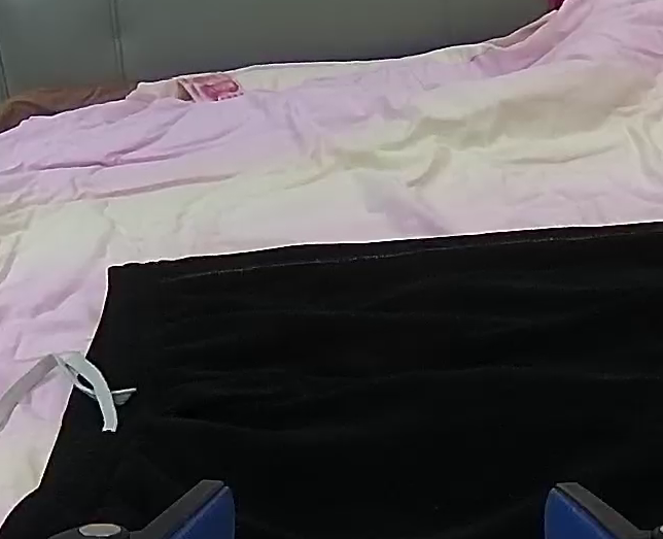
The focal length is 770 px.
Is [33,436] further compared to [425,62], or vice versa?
[425,62]

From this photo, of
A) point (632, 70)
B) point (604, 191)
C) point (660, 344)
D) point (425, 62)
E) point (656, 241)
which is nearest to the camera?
point (660, 344)

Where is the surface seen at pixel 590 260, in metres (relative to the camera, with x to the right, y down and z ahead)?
(0.237, -0.010, 0.673)

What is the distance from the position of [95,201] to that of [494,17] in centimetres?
82.0

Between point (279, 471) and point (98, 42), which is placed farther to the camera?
point (98, 42)

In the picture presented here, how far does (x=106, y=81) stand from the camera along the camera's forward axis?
1425 millimetres

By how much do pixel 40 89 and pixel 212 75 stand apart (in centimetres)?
39.2

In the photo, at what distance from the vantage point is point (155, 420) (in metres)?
0.523

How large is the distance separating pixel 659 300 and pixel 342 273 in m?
0.285

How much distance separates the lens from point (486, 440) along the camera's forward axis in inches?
19.16

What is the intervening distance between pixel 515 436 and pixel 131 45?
1.190 metres

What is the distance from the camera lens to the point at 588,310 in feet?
1.972

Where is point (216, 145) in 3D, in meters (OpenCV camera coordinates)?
(-0.161, -0.173, 1.050)

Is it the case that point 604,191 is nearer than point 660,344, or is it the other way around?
point 660,344

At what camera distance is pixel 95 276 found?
784 mm

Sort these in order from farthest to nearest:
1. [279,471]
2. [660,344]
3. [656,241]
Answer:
[656,241], [660,344], [279,471]

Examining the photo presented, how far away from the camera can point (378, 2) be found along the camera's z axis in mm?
1369

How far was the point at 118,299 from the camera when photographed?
0.703m

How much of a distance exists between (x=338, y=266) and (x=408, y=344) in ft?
0.467

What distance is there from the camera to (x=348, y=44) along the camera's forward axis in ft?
4.525

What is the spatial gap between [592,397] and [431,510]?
5.71 inches

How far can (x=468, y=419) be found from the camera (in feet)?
1.648

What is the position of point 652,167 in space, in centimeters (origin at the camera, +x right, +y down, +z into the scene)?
(37.5, -12.4, 83.7)
